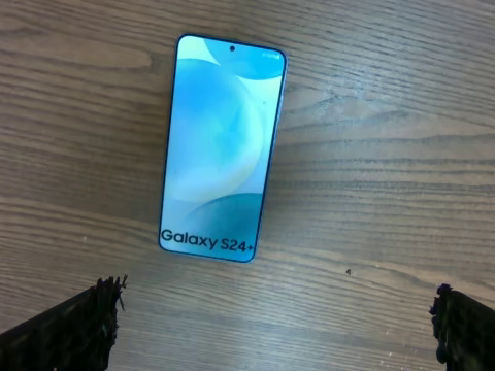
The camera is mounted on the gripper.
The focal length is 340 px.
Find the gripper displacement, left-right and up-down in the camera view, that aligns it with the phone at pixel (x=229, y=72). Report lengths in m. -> 0.033 left, 0.042 up
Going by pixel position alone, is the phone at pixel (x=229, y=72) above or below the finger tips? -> Above.
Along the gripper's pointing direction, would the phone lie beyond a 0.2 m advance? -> No.
